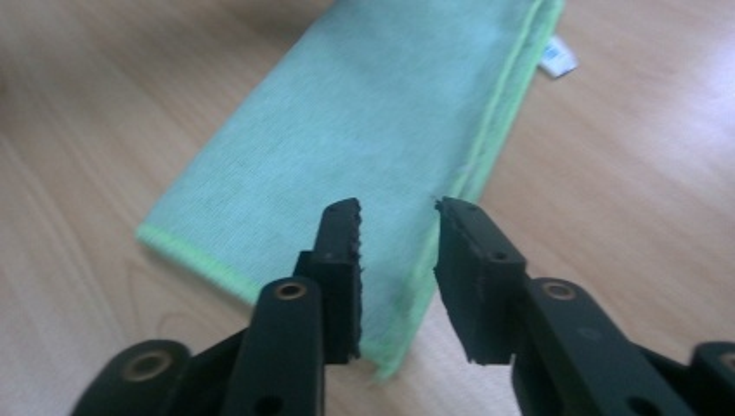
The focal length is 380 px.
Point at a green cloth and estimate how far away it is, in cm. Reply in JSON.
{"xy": [373, 120], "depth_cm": 19.5}
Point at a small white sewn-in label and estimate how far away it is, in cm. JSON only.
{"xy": [557, 65], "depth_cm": 22.0}
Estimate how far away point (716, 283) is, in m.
0.161
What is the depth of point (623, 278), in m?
0.161
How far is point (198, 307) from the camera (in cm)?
15.4
